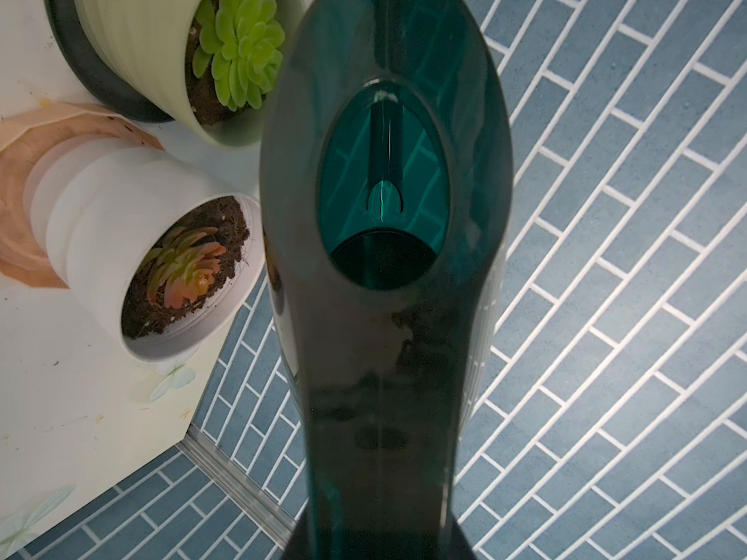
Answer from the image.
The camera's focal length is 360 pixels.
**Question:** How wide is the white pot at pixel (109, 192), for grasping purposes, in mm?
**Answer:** 104 millimetres

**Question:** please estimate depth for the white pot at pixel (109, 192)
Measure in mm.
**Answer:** 210 millimetres

